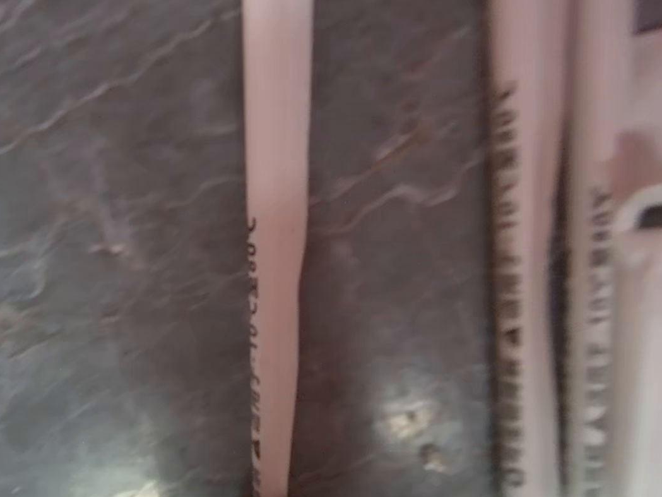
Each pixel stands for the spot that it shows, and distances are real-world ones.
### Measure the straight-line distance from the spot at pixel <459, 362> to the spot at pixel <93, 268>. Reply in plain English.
The distance separating the spot at pixel <459, 362> and the spot at pixel <93, 268> is roughly 0.077 m.

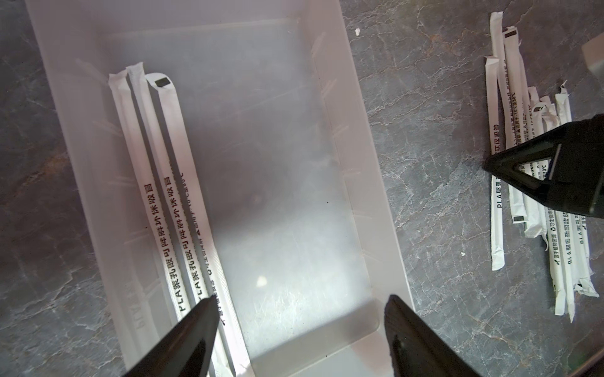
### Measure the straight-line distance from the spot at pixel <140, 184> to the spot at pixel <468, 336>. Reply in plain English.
The distance separating the spot at pixel <140, 184> and the spot at pixel <468, 336> is roughly 0.345 m.

